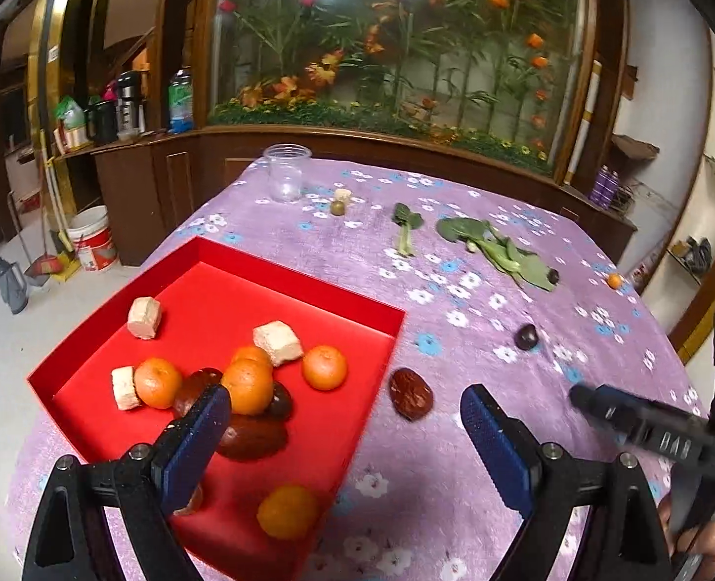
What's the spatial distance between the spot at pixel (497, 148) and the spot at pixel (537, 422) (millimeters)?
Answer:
I get 1419 mm.
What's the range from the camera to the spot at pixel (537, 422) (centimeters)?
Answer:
The depth is 21.8 cm.
